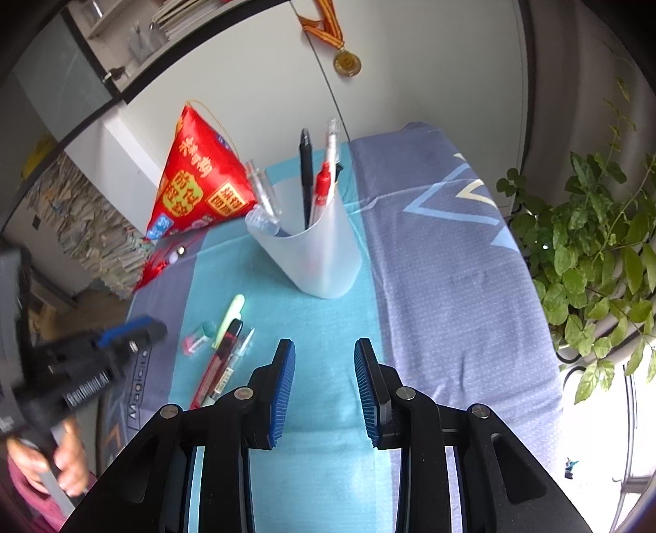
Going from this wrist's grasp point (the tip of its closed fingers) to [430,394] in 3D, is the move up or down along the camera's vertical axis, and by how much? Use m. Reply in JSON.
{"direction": "down", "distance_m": 0.050}

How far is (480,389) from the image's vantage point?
5.99 inches

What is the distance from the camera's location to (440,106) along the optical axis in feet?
1.547

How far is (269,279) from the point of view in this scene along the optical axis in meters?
0.283

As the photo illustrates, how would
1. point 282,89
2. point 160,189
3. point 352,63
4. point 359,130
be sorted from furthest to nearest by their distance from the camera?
point 359,130
point 282,89
point 352,63
point 160,189

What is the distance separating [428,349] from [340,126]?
1.863ft

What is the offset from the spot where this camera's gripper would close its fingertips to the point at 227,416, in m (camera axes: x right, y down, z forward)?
(-0.030, 0.003, -0.067)

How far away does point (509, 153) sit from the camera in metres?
0.545

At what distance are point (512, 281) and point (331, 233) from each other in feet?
0.552

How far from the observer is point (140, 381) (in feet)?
0.880

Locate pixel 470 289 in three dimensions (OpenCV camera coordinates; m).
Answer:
(0.128, 0.008, 0.197)

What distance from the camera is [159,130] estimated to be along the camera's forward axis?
19.37 inches

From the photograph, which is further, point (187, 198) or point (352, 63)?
point (352, 63)

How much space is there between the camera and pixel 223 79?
412mm

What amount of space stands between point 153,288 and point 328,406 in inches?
14.21

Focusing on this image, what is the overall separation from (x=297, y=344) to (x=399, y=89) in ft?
1.920

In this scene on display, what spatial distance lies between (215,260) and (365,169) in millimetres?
249

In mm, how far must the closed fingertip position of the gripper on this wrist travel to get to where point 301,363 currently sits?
98

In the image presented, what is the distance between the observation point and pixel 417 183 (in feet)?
0.920

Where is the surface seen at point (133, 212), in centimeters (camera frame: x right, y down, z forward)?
(-65.1, -23.0, 64.9)

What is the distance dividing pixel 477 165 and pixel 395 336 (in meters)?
0.691

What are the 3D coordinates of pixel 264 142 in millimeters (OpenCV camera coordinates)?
(-159, -358, 577)

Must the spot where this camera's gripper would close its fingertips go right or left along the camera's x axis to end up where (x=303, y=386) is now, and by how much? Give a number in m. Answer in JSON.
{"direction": "left", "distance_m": 0.020}

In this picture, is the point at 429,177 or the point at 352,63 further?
the point at 352,63

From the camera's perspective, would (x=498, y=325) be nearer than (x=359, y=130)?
Yes

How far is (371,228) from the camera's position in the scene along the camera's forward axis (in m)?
0.270

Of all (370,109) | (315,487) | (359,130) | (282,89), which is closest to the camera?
(315,487)
